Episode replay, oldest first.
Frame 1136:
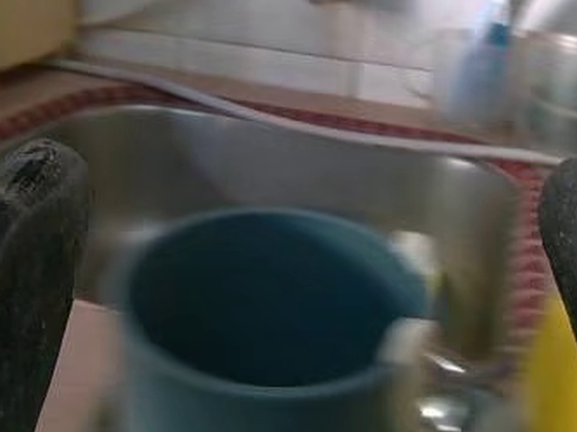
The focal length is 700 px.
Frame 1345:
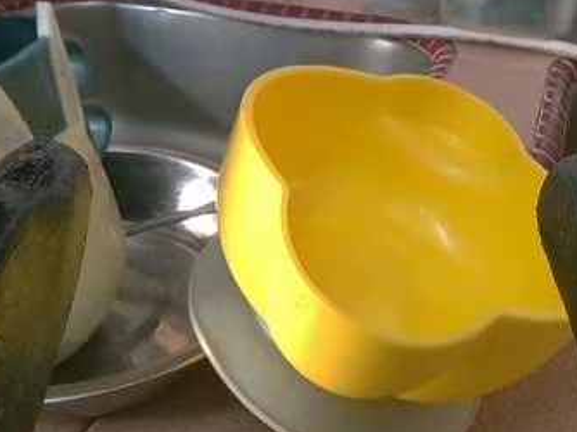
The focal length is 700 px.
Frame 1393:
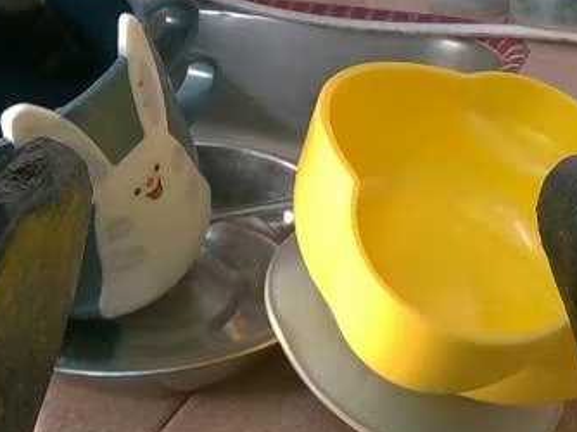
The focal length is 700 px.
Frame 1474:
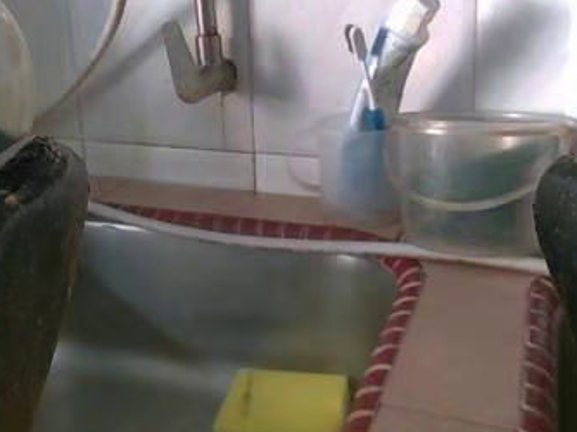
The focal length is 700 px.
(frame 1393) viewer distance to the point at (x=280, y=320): 7.8 inches.
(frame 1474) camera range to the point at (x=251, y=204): 23.7 inches.
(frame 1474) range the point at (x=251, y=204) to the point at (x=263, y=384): 5.8 inches.
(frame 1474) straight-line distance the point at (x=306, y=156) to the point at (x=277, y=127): 1.4 inches.
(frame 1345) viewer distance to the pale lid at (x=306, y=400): 7.1 inches.
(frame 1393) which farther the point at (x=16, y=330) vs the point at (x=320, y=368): The point at (x=320, y=368).
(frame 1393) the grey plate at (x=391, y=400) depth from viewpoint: 7.0 inches.
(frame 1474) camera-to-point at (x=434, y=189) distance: 18.0 inches.
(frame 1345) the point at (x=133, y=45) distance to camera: 25.5 inches.
